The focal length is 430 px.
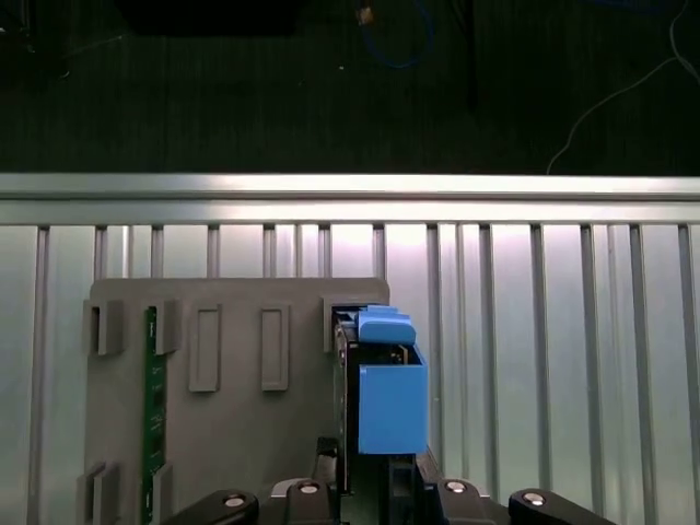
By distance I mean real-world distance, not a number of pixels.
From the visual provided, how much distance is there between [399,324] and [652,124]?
1.429m

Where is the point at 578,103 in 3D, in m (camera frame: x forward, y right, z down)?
(1.190, 0.632, -0.457)

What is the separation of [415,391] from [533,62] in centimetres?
131.8

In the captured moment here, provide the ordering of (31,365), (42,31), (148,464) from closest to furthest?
(148,464)
(31,365)
(42,31)

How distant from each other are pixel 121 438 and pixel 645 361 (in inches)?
15.03

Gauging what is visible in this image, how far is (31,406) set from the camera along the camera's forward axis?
29.2cm

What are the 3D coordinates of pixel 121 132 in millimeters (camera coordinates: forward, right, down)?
(1092, -582, -344)

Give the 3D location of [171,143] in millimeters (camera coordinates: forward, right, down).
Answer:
(1097, -458, -316)

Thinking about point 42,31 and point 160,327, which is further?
point 42,31

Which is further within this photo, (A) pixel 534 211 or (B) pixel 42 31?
(B) pixel 42 31

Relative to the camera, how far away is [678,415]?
324mm

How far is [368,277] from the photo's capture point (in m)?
0.312

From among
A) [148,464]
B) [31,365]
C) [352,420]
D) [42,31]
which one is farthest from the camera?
[42,31]

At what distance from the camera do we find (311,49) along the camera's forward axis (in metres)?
1.131

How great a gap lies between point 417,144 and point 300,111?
0.318 metres

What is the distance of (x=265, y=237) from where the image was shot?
313 mm

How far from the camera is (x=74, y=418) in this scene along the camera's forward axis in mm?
293

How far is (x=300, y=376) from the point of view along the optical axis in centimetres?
29.7

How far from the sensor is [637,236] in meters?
0.333

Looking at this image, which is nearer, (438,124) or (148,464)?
(148,464)

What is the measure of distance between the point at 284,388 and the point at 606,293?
24.9 centimetres

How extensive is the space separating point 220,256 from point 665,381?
34.5 centimetres

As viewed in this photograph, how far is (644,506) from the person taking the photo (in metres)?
0.319
